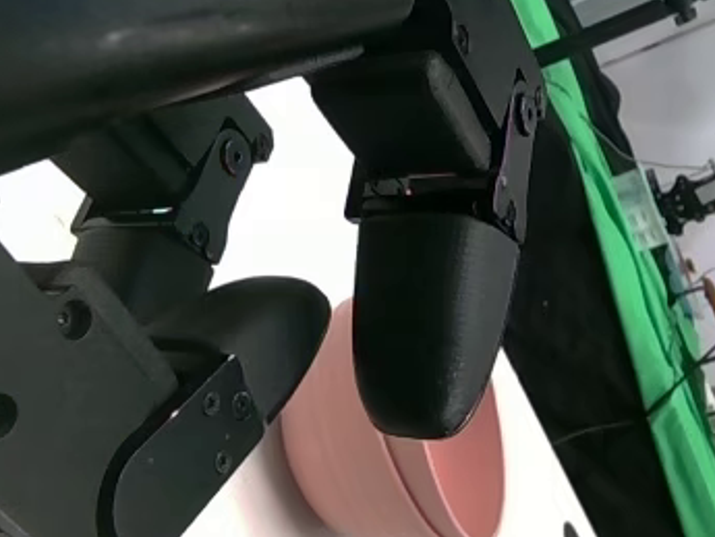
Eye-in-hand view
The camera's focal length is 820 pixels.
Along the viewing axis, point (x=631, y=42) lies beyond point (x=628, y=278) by 104.4 centimeters.
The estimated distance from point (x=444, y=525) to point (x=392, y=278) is 20.3 centimeters.
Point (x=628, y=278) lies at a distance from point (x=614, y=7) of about 95.0 centimeters.
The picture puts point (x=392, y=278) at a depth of 12.9 centimeters.
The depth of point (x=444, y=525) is 30.7 centimeters.
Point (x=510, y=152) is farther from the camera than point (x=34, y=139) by 6.4 centimeters.
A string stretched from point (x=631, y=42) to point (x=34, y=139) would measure 222.0 centimeters.
